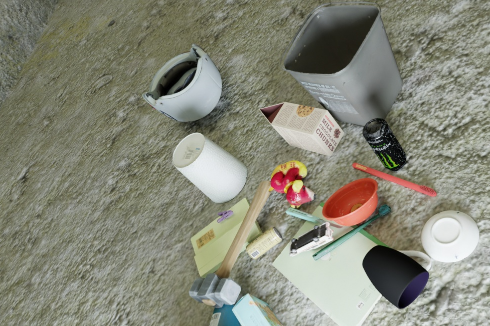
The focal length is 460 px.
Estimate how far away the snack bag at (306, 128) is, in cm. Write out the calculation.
Opposite edges: (260, 110), (343, 133)
Actual span ≈ 21.5 cm
Span in the image = √((343 − 260)² + (133 − 110)²) = 86 px
Distance = focal length × actual span / span in the image = 460 × 21.5 / 86 = 115.0 cm
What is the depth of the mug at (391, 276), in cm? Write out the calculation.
Opposite edges: (367, 252), (419, 294)
Actual span ≈ 12.2 cm
Span in the image = √((419 − 367)² + (294 − 252)²) = 67 px
Distance = focal length × actual span / span in the image = 460 × 12.2 / 67 = 83.8 cm
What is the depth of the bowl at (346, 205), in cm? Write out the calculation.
Opposite edges: (322, 214), (377, 186)
Actual span ≈ 12.8 cm
Span in the image = √((377 − 322)² + (214 − 186)²) = 62 px
Distance = focal length × actual span / span in the image = 460 × 12.8 / 62 = 95.0 cm
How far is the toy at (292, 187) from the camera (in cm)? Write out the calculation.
Opposite edges: (293, 160), (293, 208)
Actual span ≈ 11.1 cm
Span in the image = 208 − 160 = 48 px
Distance = focal length × actual span / span in the image = 460 × 11.1 / 48 = 106.4 cm
